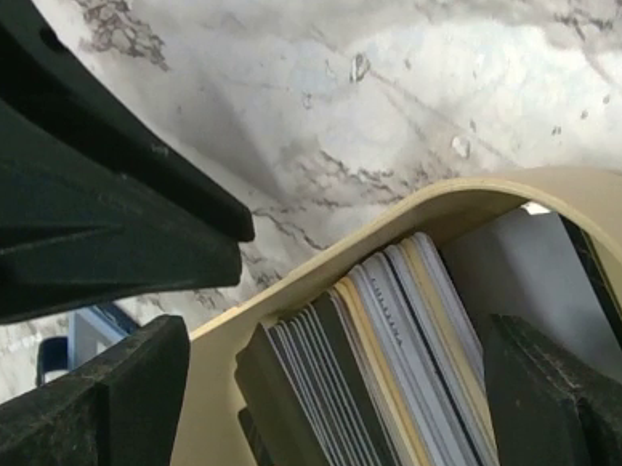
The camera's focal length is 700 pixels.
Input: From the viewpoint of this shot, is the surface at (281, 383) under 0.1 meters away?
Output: no
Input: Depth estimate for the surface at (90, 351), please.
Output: around 34.5 centimeters
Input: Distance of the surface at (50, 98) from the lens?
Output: around 20.3 centimeters
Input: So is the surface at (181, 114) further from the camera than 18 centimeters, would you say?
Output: yes
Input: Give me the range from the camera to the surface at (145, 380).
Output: around 11.9 centimeters
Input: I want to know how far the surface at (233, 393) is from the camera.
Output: around 25.3 centimeters
